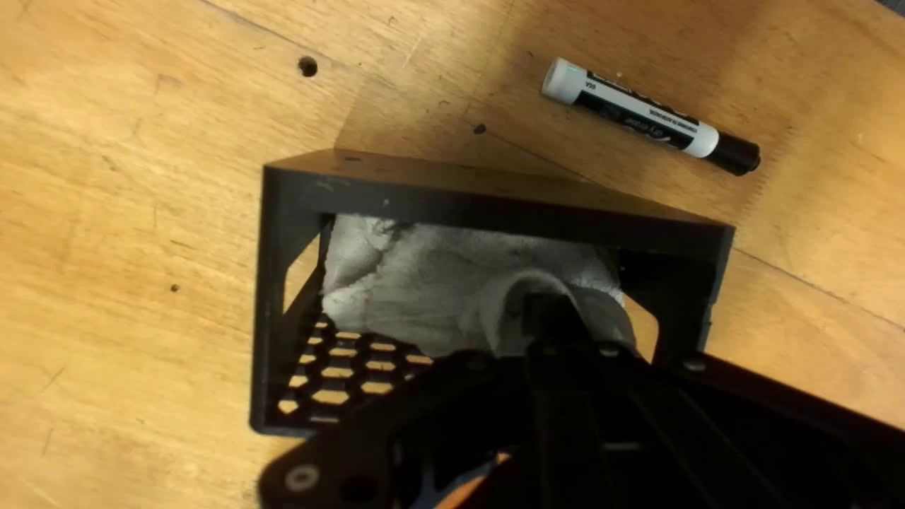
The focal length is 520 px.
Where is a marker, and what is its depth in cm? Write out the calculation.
Location: (576, 87)
Opposite edges: (546, 73), (756, 166)
Apparent size = √((756 - 546)² + (166 - 73)²) = 230 px
True size ≈ 12.0 cm
Distance = focal length × true size / apparent size = 520 × 12.0 / 230 = 27.1 cm
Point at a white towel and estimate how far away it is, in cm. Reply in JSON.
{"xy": [428, 283], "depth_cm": 20.1}
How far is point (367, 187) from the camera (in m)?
0.13
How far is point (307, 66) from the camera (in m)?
0.25
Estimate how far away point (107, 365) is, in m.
0.28
